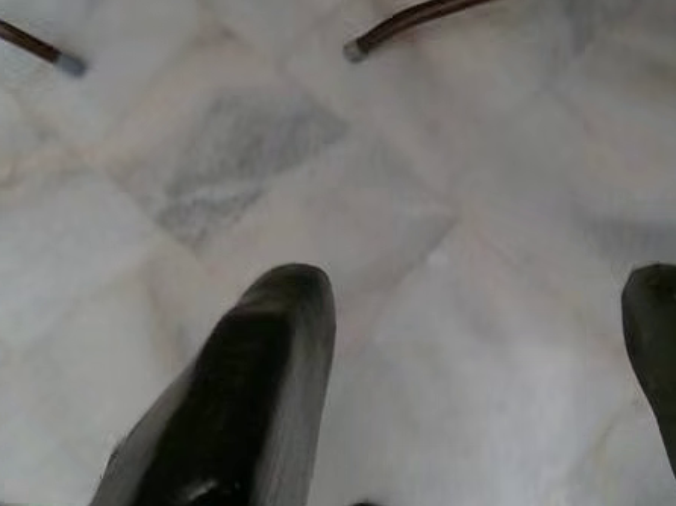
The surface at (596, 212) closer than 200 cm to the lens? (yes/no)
yes
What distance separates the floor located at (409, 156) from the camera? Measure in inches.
I'd estimate 28.5 in.
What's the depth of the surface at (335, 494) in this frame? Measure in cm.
Roughly 63.1 cm from the viewpoint.
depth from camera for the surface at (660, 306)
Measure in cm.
Depth: 8.3 cm.
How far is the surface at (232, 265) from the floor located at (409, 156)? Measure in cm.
Roughly 24.5 cm.
